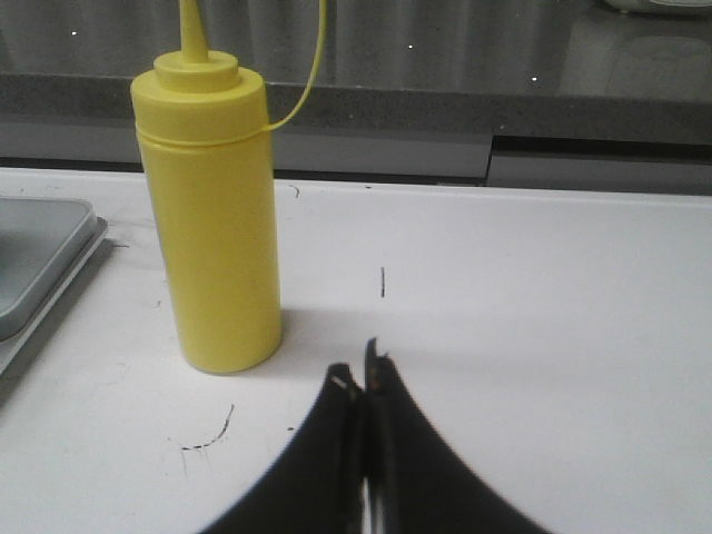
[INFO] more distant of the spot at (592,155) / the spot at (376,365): the spot at (592,155)
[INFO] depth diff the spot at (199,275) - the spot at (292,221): -17.4 cm
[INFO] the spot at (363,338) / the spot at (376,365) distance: 24.7 cm
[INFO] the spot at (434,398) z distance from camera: 31.1 cm
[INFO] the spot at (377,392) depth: 9.6 cm
